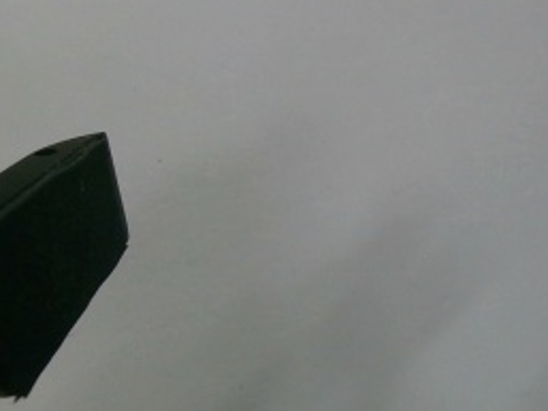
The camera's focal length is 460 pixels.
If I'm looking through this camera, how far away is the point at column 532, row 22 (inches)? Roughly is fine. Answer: 9 in
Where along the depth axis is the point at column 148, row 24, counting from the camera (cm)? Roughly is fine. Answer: 26 cm
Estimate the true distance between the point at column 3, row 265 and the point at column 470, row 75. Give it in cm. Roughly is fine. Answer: 22 cm
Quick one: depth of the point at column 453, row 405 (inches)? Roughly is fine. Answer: 6 in
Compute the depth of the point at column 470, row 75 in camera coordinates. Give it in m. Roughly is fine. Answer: 0.22 m
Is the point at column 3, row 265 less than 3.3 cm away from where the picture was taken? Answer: No
